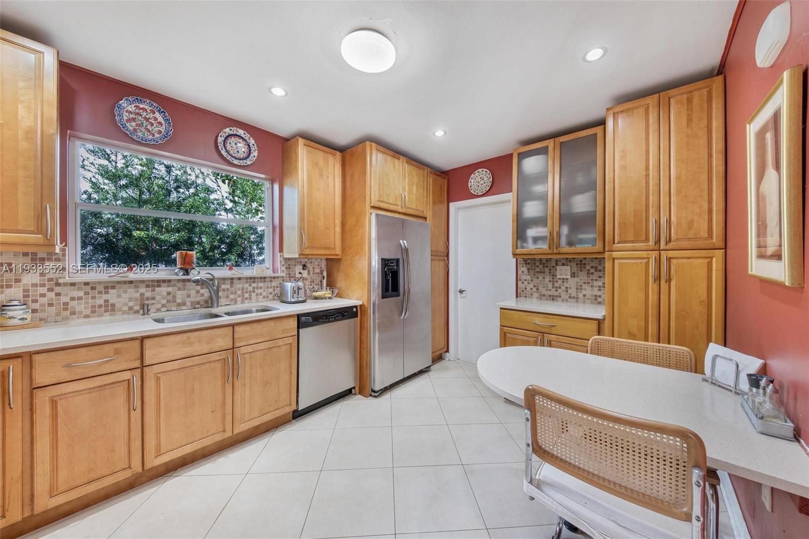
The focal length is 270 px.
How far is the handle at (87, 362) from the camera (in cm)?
135.6
